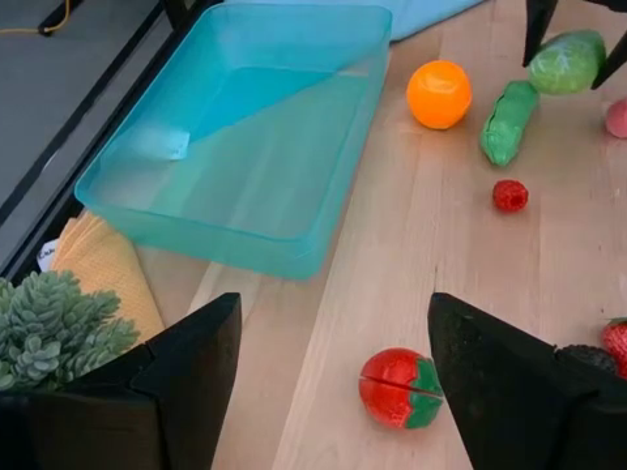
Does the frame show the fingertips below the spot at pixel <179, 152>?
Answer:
yes
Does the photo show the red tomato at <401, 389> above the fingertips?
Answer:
no
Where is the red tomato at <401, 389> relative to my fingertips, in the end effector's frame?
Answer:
right: 44 millimetres, down: 97 millimetres, forward: 88 millimetres
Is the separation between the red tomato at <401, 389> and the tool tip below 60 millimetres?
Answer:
no
